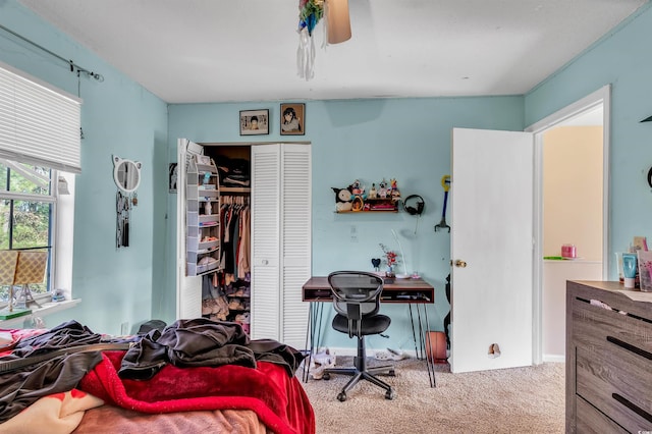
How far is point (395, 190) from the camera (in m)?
3.049
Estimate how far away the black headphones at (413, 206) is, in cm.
310.0
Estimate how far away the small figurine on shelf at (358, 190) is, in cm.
311.5
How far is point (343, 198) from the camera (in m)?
3.105
